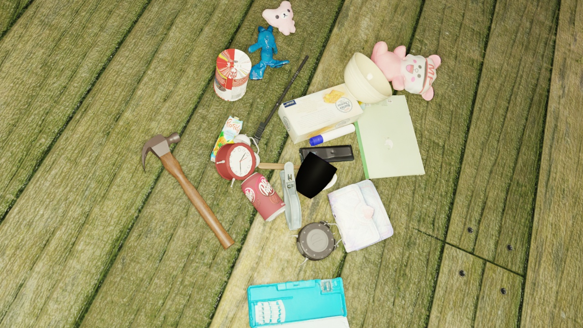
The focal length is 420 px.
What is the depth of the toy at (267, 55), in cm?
116.6
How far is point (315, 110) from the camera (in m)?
1.11
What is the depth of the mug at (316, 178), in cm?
106.2
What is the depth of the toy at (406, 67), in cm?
123.5
